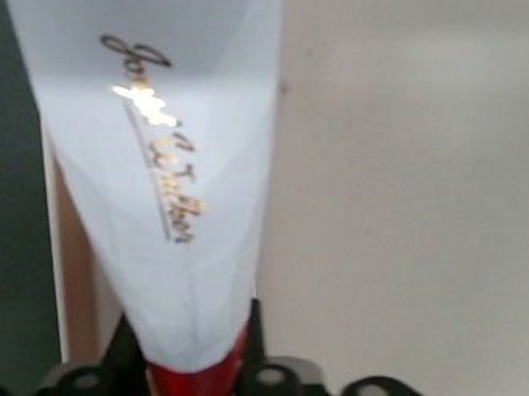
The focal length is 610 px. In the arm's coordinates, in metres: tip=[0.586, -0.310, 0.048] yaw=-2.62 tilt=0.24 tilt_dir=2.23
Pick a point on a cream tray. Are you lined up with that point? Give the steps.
Cream tray: pixel (479, 137)
Where the gripper would land: (187, 323)
Offset right in the image ≈ 0.092 m
Offset up in the image ≈ 0.035 m
Image right, in the arm's axes = (cos(yaw), sin(yaw)) = (cos(-2.62), sin(-2.62)) = (-0.867, -0.498)
Image up, in the arm's axes = (-sin(yaw), cos(yaw)) = (0.498, -0.867)
Move = offset right × image right + offset up × image up = 0.092 × (-0.867, -0.498) + 0.035 × (0.498, -0.867) = (-0.062, -0.076) m
New position = tip + move = (0.586, -0.310) + (-0.062, -0.076) = (0.524, -0.386) m
Length of the move = √((-0.062)² + (-0.076)²) = 0.098 m
Lined up (within 0.02 m)? 0.098 ≥ 0.02, so no
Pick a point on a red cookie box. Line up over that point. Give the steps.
Red cookie box: pixel (149, 75)
Where the gripper would land: (187, 323)
Offset right in the image ≈ -0.001 m
Offset up in the image ≈ 0.087 m
Image right, in the arm's axes = (cos(yaw), sin(yaw)) = (cos(-2.62), sin(-2.62)) = (-0.867, -0.498)
Image up, in the arm's axes = (-sin(yaw), cos(yaw)) = (0.498, -0.867)
Move = offset right × image right + offset up × image up = -0.001 × (-0.867, -0.498) + 0.087 × (0.498, -0.867) = (0.044, -0.075) m
New position = tip + move = (0.586, -0.310) + (0.044, -0.075) = (0.630, -0.385) m
Length of the move = √(0.044² + (-0.075)²) = 0.087 m
Lined up before moving (within 0.02 m)? 0.087 ≥ 0.02, so no
